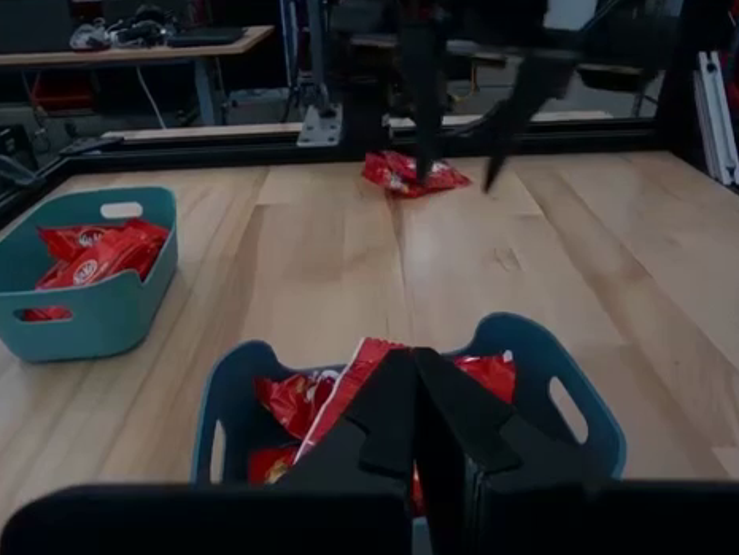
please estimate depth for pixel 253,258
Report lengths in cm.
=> 42.7 centimetres.
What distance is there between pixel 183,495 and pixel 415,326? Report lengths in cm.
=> 31.1 centimetres.
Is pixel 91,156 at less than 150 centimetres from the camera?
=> Yes.
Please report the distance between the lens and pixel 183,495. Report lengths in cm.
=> 3.5 centimetres.
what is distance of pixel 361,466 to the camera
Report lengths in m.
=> 0.060 metres.
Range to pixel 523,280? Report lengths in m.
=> 0.387 metres.
